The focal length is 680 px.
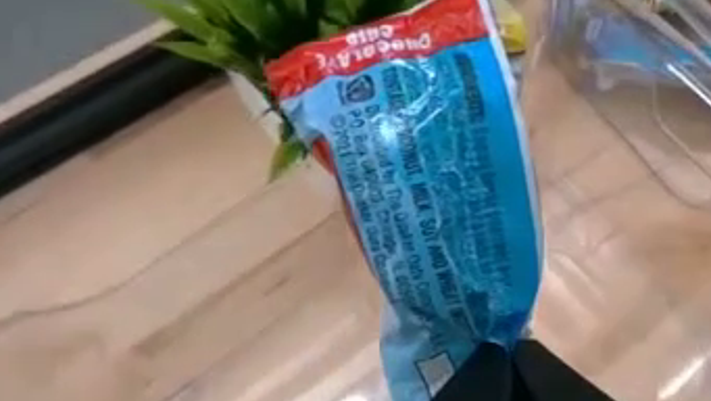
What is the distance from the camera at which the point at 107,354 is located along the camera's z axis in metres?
0.29

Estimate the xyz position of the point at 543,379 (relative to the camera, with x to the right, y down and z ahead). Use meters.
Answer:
(0.024, 0.023, 0.084)

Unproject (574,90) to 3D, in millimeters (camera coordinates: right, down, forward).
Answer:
(112, -56, 338)

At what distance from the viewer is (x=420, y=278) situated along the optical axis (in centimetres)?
10.0

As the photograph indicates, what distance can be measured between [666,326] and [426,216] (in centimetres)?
23.0

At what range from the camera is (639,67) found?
342 mm

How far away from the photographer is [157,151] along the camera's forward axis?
336mm

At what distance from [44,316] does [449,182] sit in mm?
258

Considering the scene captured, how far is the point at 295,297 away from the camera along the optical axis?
0.984 feet

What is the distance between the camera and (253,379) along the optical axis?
0.29 metres

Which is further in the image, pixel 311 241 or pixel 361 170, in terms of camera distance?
pixel 311 241

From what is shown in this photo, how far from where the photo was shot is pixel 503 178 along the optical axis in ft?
0.31

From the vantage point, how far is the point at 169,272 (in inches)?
12.16

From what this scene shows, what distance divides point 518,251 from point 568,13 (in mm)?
298

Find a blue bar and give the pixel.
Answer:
[430, 157]

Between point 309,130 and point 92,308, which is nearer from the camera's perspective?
point 309,130

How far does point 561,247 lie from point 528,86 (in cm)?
8.8
